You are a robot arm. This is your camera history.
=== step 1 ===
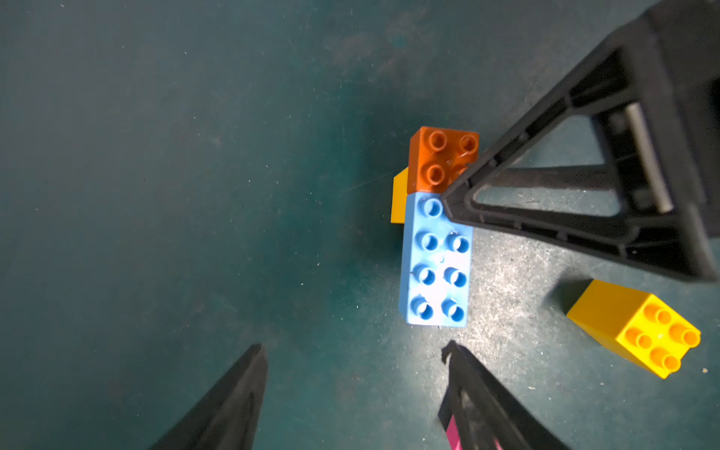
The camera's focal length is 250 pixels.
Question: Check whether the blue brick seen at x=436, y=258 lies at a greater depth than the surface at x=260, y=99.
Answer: no

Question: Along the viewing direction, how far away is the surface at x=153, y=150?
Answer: ~20.1 cm

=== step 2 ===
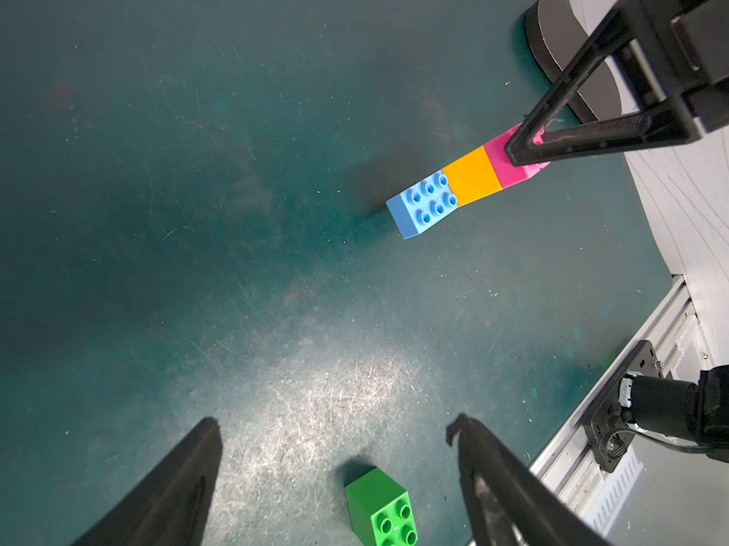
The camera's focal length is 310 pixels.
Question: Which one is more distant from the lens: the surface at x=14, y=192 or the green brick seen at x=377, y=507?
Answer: the green brick seen at x=377, y=507

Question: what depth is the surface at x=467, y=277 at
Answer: ~32.1 cm

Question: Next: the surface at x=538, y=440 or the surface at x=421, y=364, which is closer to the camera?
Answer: the surface at x=421, y=364

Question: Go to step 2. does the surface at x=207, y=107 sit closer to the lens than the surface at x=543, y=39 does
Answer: yes

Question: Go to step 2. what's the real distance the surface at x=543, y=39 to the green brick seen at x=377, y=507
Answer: ~53.1 cm

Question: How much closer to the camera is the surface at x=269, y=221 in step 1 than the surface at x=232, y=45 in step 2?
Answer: 3.1 cm

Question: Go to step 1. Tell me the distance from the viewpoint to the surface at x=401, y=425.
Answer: ~18.2 cm

